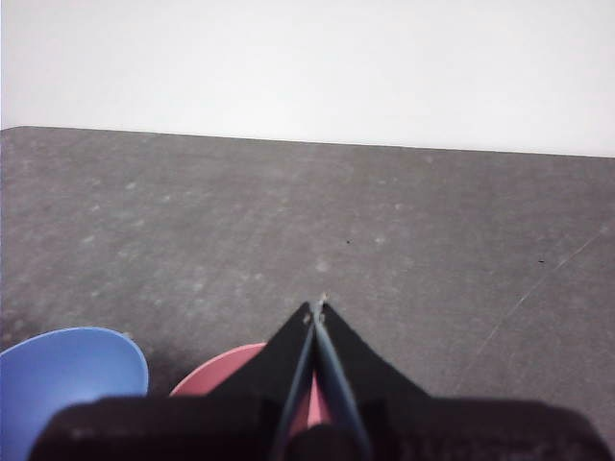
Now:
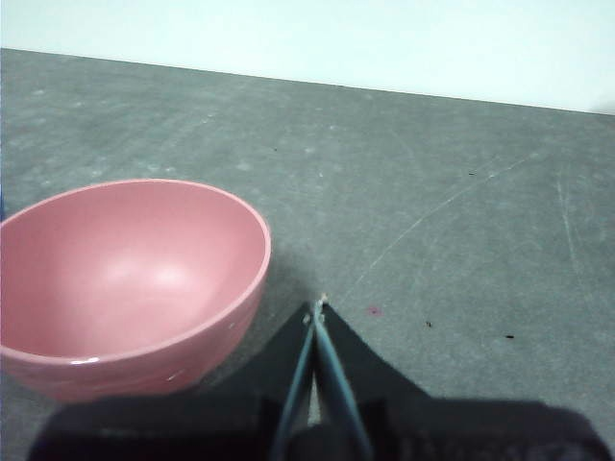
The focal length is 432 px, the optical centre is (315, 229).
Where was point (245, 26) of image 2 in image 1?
[306, 99]
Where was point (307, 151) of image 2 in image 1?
[377, 241]
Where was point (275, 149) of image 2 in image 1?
[348, 241]
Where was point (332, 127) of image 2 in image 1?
[397, 206]
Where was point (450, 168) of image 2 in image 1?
[519, 255]
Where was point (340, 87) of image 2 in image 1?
[400, 149]
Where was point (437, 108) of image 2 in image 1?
[500, 169]
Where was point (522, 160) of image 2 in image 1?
[592, 239]
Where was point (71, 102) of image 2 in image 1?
[161, 196]
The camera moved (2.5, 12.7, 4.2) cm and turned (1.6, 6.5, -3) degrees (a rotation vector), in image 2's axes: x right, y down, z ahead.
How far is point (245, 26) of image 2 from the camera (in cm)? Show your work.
Same point in image 1: (306, 99)
Lens distortion: small
Without the rotation = (306, 99) rotated by (-1.6, -6.5, 3) degrees = (263, 110)
Shift in y = 110 - 26 = 84 px
Pixels from centre = 110 - 229 = -119 px
Depth = (focal length * move down - pixels from centre * move ahead) / shift = (432 * 12.7 - (-119) * 4.2) / 84 = (5486.4 - (-499.8)) / 84 = 5986.2 / 84 = 71.3 cm
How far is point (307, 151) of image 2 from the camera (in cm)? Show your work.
Same point in image 1: (377, 241)
Lens distortion: small
Without the rotation = (377, 241) rotated by (-1.6, -6.5, 3) degrees = (327, 255)
Shift in y = 255 - 151 = 104 px
Pixels from centre = 255 - 229 = 26 px
Depth = (focal length * move down - pixels from centre * move ahead) / shift = (432 * 12.7 - 26 * 4.2) / 104 = (5486.4 - 109.2) / 104 = 5377.2 / 104 = 51.7 cm
